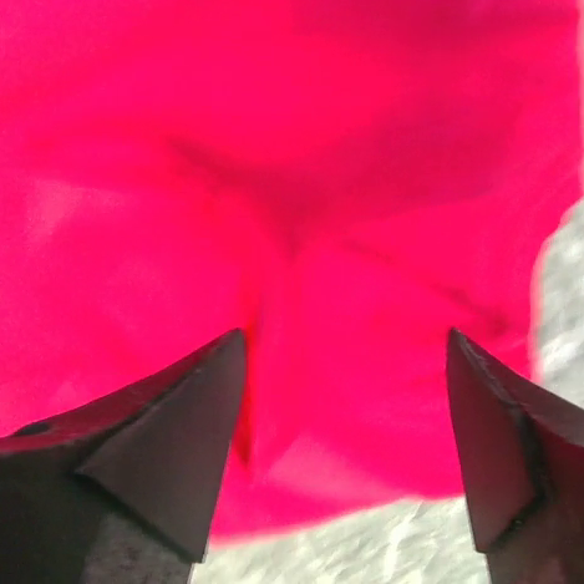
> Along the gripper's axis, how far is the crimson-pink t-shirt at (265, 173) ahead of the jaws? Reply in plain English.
To be level with the crimson-pink t-shirt at (265, 173), the gripper must still advance 0.08 m.
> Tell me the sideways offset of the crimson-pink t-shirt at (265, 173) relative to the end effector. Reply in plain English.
Measured left/right from the fingertips, the crimson-pink t-shirt at (265, 173) sits 0.03 m left.
